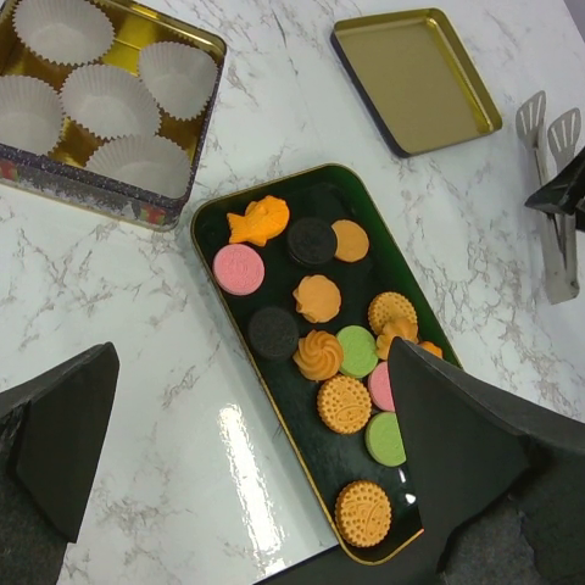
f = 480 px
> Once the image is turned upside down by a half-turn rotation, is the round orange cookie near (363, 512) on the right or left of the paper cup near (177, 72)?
Left
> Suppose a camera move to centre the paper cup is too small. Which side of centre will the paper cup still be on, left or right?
Left
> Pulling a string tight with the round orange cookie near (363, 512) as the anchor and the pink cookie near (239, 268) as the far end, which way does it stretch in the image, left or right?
Left
